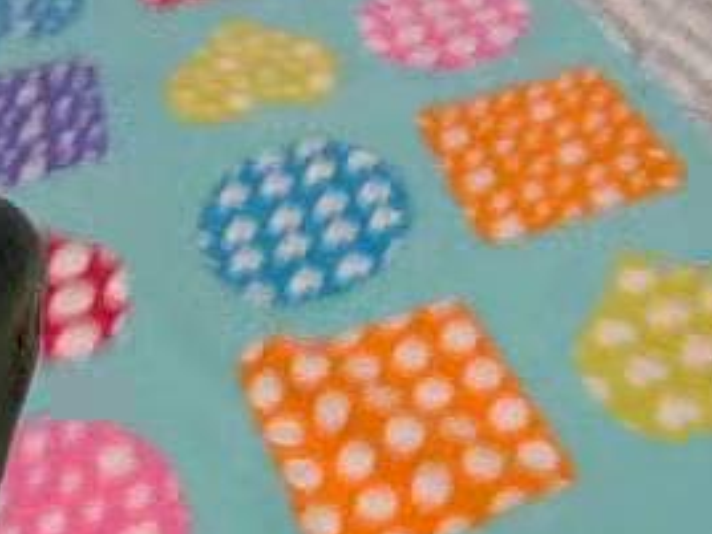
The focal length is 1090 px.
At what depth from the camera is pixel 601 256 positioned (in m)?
0.609

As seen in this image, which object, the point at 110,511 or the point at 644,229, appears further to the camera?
the point at 644,229

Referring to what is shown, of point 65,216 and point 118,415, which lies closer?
point 118,415

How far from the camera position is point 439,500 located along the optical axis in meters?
0.503

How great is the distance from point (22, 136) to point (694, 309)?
1.467 feet

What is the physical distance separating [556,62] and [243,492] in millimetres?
385

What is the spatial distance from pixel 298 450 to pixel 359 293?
0.109 metres

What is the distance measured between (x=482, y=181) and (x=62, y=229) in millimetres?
258

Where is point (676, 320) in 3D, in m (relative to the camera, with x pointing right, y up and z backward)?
(0.165, -0.027, -0.570)

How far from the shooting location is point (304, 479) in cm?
51.9

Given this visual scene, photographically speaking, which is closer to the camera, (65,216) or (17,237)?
(17,237)

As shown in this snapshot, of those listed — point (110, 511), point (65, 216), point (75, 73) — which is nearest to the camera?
point (110, 511)

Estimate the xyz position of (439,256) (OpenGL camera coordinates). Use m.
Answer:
(0.047, 0.007, -0.621)

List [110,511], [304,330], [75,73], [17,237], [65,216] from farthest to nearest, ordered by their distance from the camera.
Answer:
[75,73], [65,216], [304,330], [110,511], [17,237]

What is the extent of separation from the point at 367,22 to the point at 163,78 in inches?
6.18

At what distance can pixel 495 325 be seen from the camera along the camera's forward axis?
0.580m

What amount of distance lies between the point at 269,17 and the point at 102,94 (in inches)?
5.66

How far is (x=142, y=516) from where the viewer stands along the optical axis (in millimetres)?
512

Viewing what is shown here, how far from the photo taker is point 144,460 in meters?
0.535

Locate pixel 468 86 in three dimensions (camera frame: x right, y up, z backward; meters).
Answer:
(0.076, 0.123, -0.735)

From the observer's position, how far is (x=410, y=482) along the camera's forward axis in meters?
0.512

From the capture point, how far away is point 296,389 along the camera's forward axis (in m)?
0.559

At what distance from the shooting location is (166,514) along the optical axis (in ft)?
1.677
